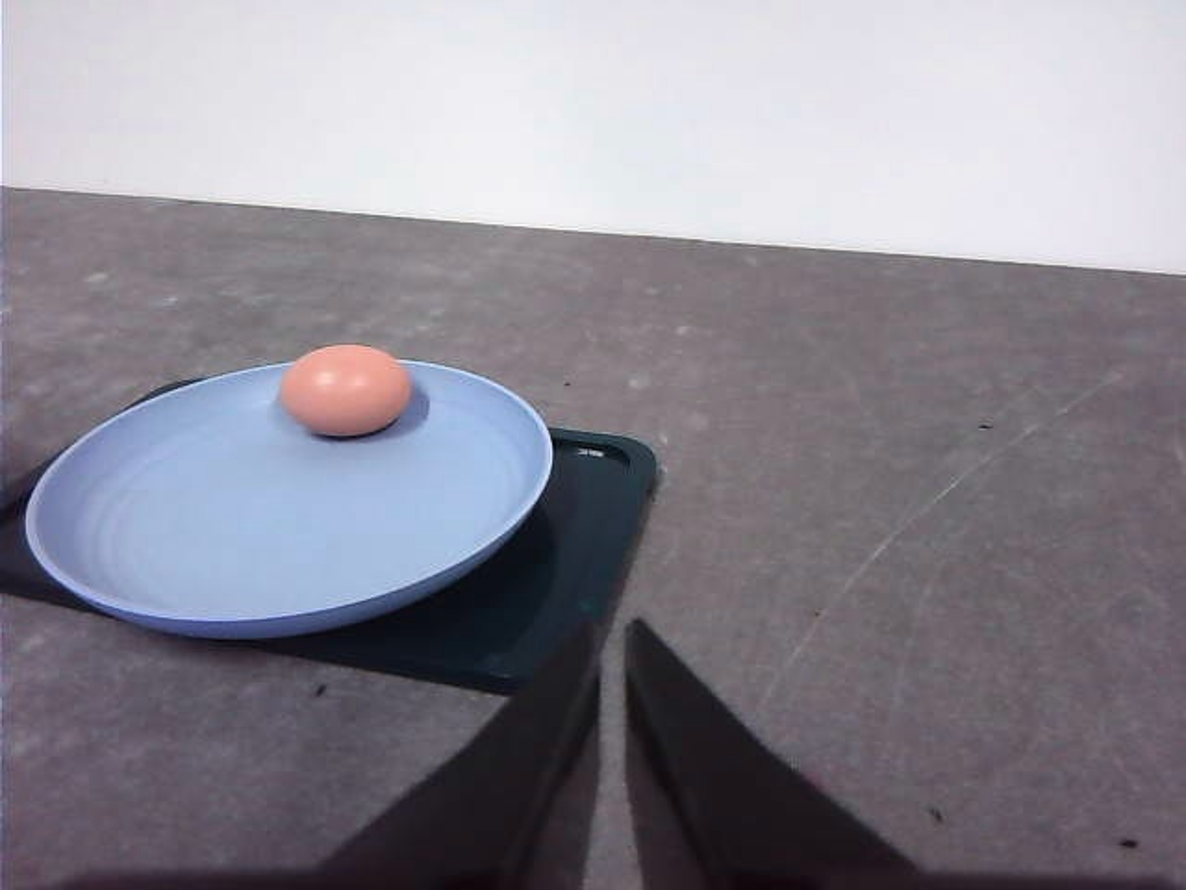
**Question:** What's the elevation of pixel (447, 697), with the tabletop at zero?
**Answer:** Relative to the tabletop, the height of pixel (447, 697) is 0 millimeters.

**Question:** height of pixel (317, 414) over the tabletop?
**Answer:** Pixel (317, 414) is 28 millimeters above the tabletop.

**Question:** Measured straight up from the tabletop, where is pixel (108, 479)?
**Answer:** Pixel (108, 479) is 18 millimeters above the tabletop.

